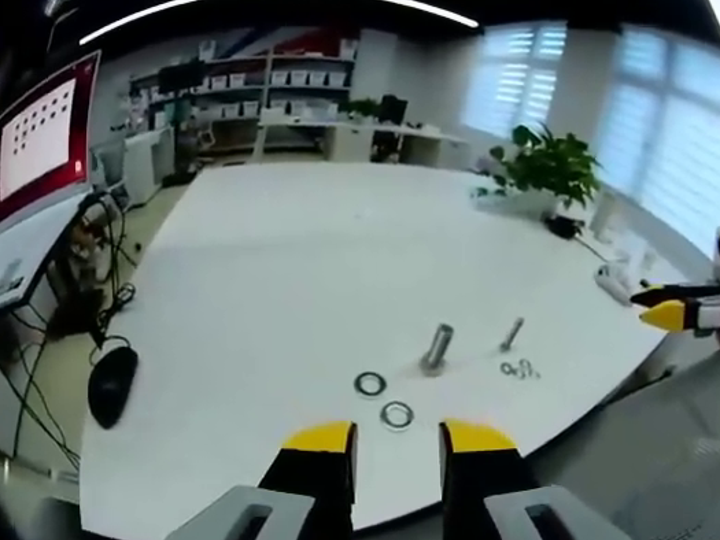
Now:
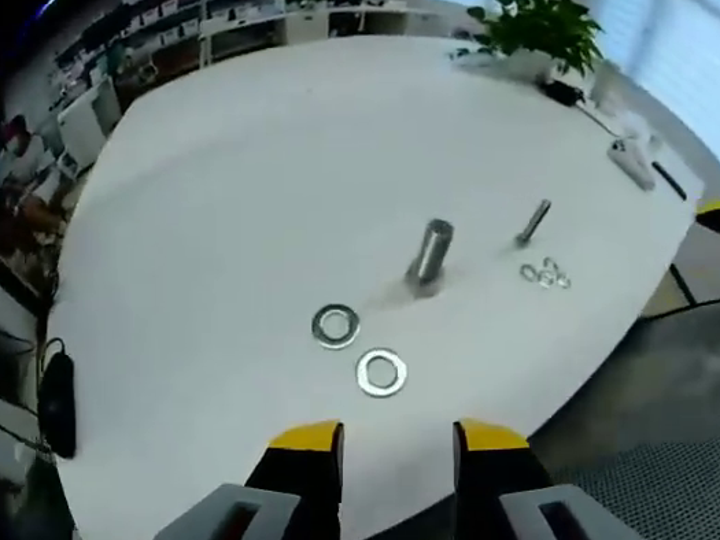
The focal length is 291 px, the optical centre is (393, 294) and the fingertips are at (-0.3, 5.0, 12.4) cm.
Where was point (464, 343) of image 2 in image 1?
[455, 407]
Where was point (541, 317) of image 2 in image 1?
[513, 397]
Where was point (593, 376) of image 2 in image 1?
[552, 441]
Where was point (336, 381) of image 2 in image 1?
[366, 418]
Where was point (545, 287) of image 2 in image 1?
[519, 379]
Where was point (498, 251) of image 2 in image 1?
[486, 351]
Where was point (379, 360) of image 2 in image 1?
[396, 409]
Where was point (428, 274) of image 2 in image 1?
[435, 361]
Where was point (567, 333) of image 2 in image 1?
[532, 410]
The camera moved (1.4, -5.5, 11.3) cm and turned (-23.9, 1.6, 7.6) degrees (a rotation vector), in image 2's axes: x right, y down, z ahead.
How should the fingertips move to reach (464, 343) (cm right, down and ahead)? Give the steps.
In image 1: (455, 407)
Lens distortion: too large to triangulate
Depth ~ 22.1 cm
Right of the camera ~ 5.6 cm
Down from the camera ~ 3.9 cm
Offset = (right, down, depth) - fingertips = (5.6, 3.9, 22.1) - (-0.3, 5.0, 12.4) = (5.9, -1.1, 9.7) cm
Would the fingertips close on that exact spot? no
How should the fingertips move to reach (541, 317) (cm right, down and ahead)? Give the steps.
In image 1: (513, 397)
Lens distortion: too large to triangulate
Depth ~ 24.0 cm
Right of the camera ~ 13.5 cm
Down from the camera ~ 2.1 cm
Offset = (right, down, depth) - fingertips = (13.5, 2.1, 24.0) - (-0.3, 5.0, 12.4) = (13.8, -2.9, 11.6) cm
Would the fingertips close on that exact spot? no
